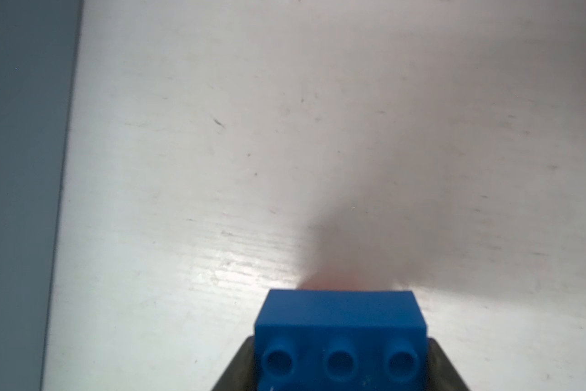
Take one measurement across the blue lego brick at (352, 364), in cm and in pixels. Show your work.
Real size: about 4.3 cm
Endpoints: (255, 363), (424, 366)
Size in the image = sqrt((424 - 255)^2 + (366 - 363)^2) = 169 px
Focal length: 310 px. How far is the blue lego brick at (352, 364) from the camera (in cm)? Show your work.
Distance = focal length * real size / size in the image = 310 * 4.3 / 169 = 7.9 cm
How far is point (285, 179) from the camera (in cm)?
11.3
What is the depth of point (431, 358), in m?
0.080
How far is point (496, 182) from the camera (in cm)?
11.0
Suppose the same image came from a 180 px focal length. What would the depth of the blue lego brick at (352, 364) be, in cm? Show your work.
Distance = focal length * real size / size in the image = 180 * 4.3 / 169 = 4.6 cm
